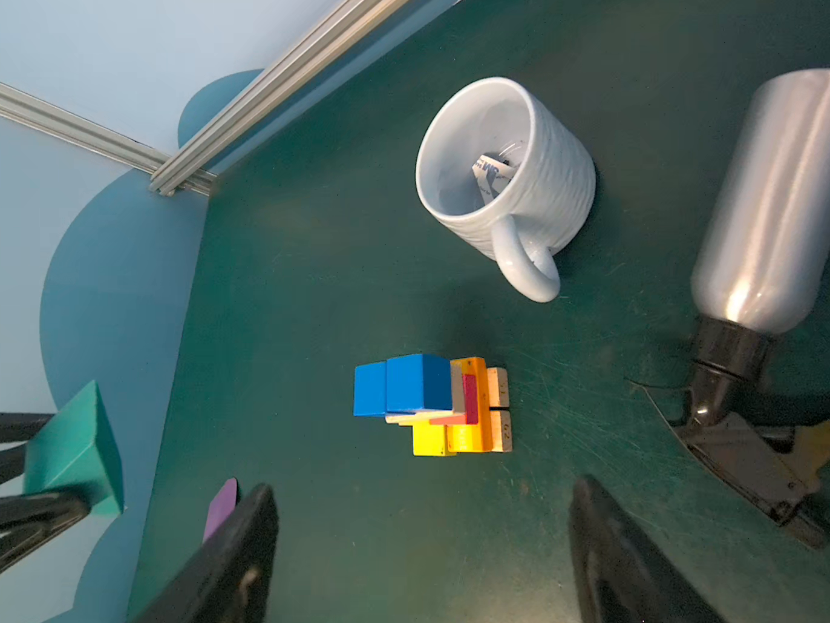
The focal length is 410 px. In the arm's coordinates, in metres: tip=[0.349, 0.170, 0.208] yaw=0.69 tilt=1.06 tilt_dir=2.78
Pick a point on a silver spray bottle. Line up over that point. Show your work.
Silver spray bottle: pixel (789, 200)
Where the gripper would land: (636, 468)
Gap right in the picture ≈ 0.095 m
Gap up in the picture ≈ 0.104 m
Picture right, in the arm's axes = (cos(yaw), sin(yaw)) = (cos(0.69), sin(0.69)) = (0.771, 0.637)
Picture up, in the arm's axes = (-sin(yaw), cos(yaw)) = (-0.637, 0.771)
Move = gap right · picture right + gap up · picture up = 0.095 · (0.771, 0.637) + 0.104 · (-0.637, 0.771) = (0.007, 0.141) m
Goal = tip + move = (0.349, 0.170) + (0.007, 0.141) = (0.356, 0.311) m
Length of the move = √(0.007² + 0.141²) = 0.141 m
Lined up before the move (within 0.02 m)? 0.141 ≥ 0.02, so no
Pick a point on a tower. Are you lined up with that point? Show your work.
Tower: pixel (431, 404)
Where the gripper would land: (636, 468)
Gap right in the picture ≈ -0.083 m
Gap up in the picture ≈ 0.033 m
Picture right, in the arm's axes = (cos(yaw), sin(yaw)) = (cos(0.69), sin(0.69)) = (0.771, 0.637)
Picture up, in the arm's axes = (-sin(yaw), cos(yaw)) = (-0.637, 0.771)
Move = gap right · picture right + gap up · picture up = -0.083 · (0.771, 0.637) + 0.033 · (-0.637, 0.771) = (-0.085, -0.027) m
Goal = tip + move = (0.349, 0.170) + (-0.085, -0.027) = (0.264, 0.143) m
Length of the move = √((-0.085)² + (-0.027)²) = 0.089 m
Lined up (within 0.02 m)? 0.089 ≥ 0.02, so no
